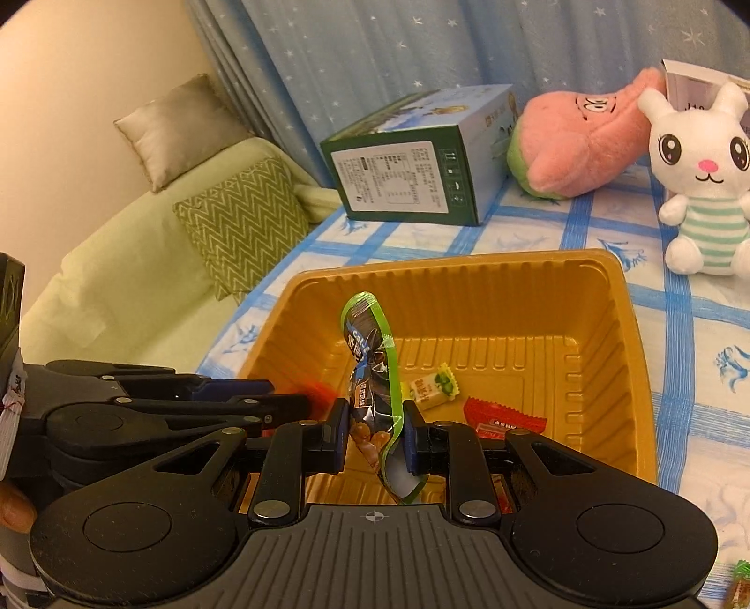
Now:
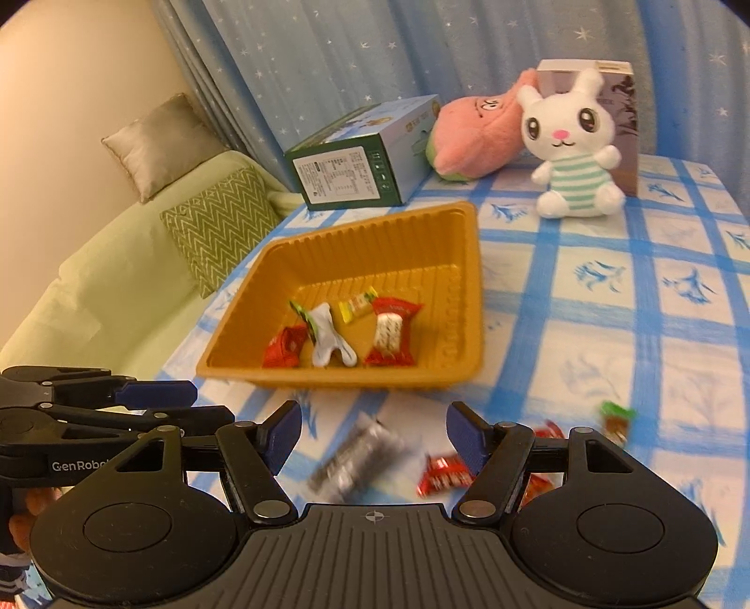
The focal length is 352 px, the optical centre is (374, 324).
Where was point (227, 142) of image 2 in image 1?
[251, 127]
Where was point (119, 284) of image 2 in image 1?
[126, 282]
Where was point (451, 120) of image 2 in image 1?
[545, 118]
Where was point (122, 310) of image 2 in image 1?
[128, 310]
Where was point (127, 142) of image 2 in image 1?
[141, 125]
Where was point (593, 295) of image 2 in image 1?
[736, 400]
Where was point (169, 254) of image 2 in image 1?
[182, 250]
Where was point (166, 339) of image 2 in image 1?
[175, 344]
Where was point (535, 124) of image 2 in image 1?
[674, 145]
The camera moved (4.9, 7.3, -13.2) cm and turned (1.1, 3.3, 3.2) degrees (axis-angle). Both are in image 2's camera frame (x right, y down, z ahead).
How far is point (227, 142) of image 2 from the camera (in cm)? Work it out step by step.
Match in image 1: (251, 127)
Lens distortion: too large to triangulate
Depth ≈ 131.1 cm
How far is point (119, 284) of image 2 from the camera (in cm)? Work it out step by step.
Match in image 1: (126, 282)
Lens distortion: too large to triangulate
Depth ≈ 105.0 cm
